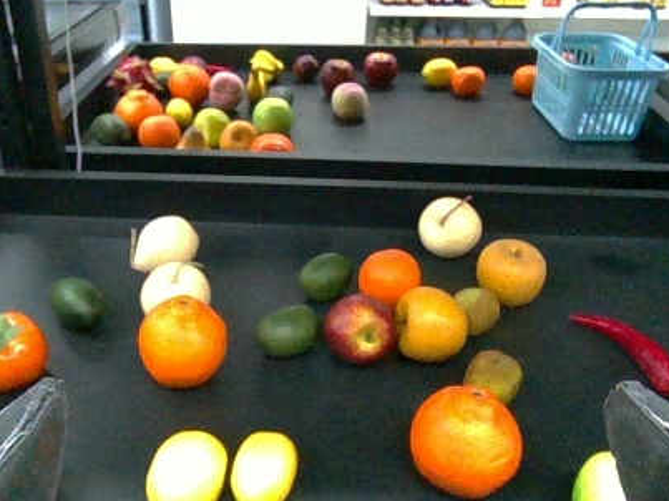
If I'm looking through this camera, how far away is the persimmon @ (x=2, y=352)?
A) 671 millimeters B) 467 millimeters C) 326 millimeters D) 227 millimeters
A
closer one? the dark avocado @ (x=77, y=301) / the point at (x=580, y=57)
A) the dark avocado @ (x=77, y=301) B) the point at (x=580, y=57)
A
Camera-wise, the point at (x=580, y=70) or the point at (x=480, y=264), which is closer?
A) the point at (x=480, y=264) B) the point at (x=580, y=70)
A
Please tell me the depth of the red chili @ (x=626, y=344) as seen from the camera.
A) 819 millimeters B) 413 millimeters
A
